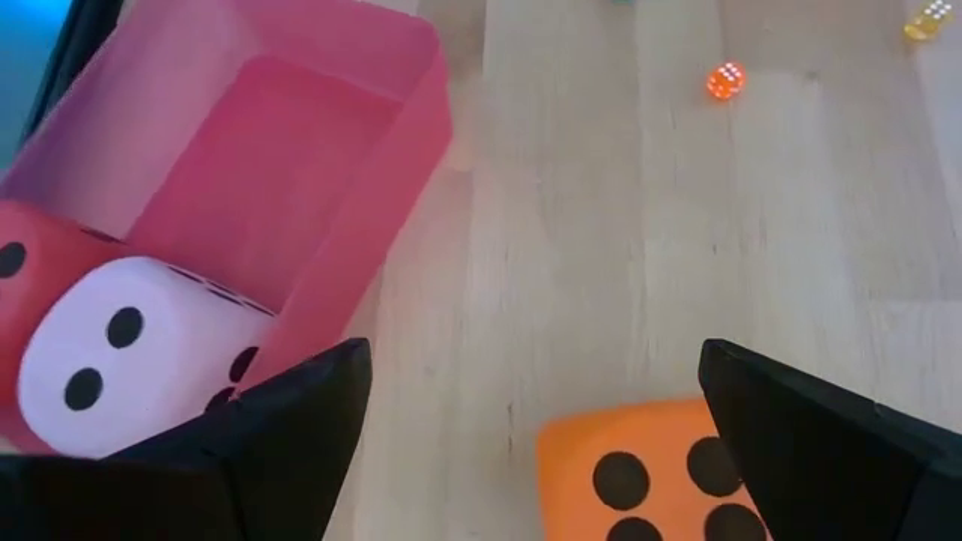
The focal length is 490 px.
from the camera's view, the red die at x=51, y=248 is, relative to the pink tray at x=238, y=143, on the left.
In image terms, the vertical direction the orange die at x=726, y=80 must move to reach the red die at x=51, y=248 is down.
The move from the pink tray at x=238, y=143 to the orange die at x=726, y=80 in camera left/right, up/down and forward/back is 298 millimeters right, 22 millimeters up and 49 millimeters back.
Pushing the pink tray at x=238, y=143 to the red die at x=51, y=248 moves it, in depth from the camera, closer
